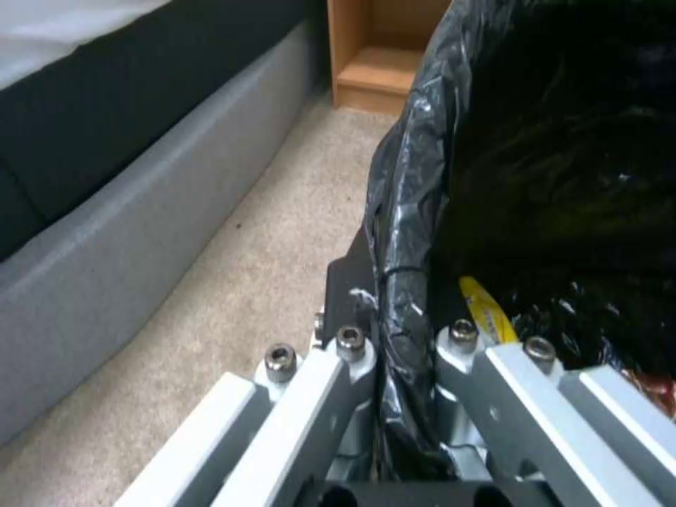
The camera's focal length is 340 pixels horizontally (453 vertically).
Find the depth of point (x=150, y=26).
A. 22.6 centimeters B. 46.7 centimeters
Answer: B
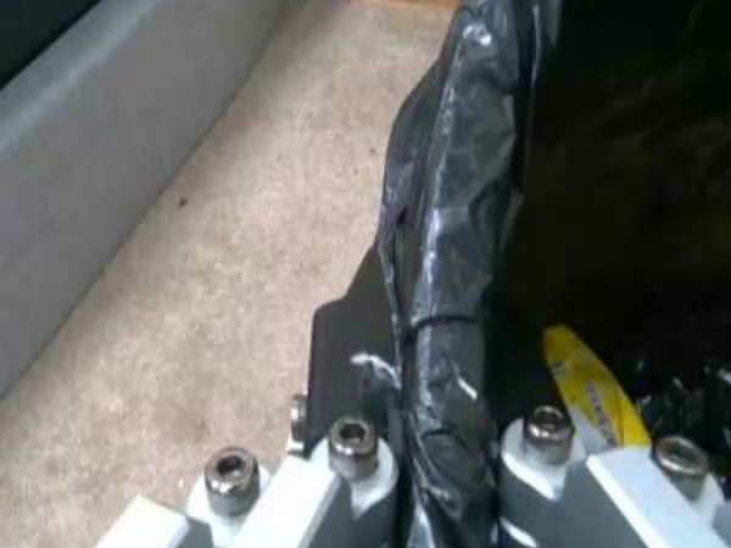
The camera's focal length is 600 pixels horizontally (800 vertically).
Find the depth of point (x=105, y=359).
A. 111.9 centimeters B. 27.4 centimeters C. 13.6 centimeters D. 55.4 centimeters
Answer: D
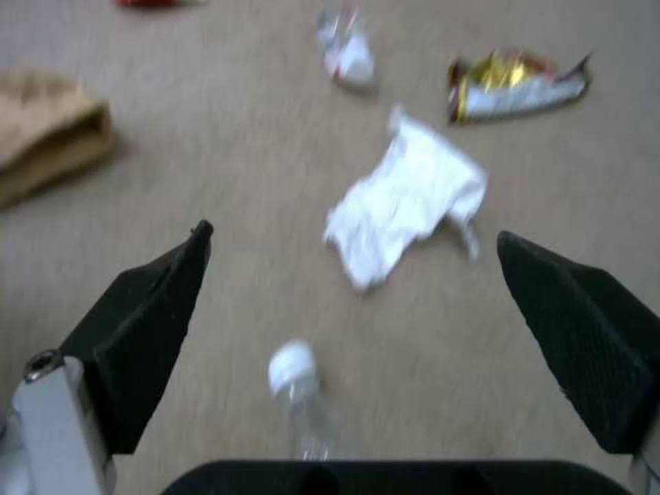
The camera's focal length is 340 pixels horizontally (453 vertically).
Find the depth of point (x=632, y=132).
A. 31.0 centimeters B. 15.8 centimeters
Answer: A
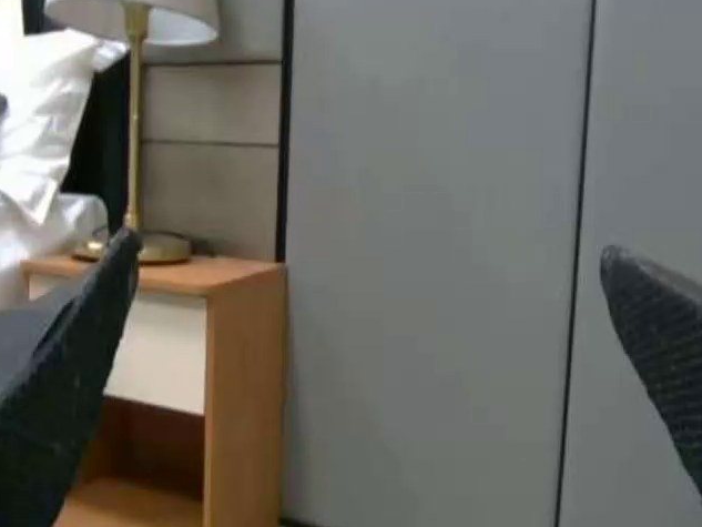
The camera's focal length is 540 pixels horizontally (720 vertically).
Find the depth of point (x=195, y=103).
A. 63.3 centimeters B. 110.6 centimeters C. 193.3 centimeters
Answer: B
